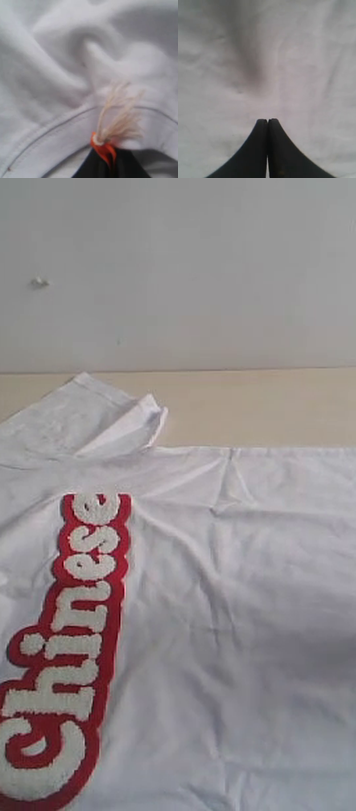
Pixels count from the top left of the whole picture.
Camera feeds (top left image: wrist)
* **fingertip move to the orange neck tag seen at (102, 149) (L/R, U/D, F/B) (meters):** left: 0.004, up: 0.013, back: 0.014
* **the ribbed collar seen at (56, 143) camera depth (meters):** 0.115
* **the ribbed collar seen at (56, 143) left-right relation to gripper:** left
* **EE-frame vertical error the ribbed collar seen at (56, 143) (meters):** up: 0.009
